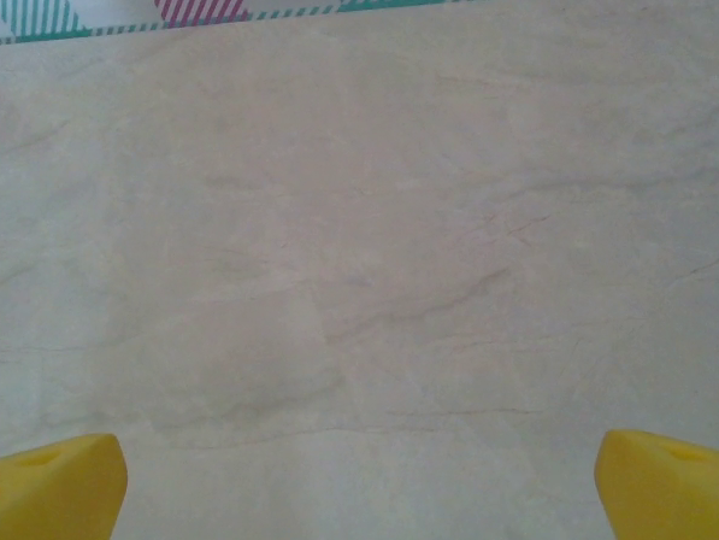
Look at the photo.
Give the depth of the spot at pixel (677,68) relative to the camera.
approx. 0.29 metres

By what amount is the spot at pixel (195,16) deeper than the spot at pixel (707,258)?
approx. 0.21 metres

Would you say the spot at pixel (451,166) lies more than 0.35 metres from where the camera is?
no

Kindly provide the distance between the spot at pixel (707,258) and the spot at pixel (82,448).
approx. 0.25 metres

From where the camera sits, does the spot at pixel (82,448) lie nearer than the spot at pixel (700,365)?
yes

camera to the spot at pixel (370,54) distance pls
approx. 0.35 metres

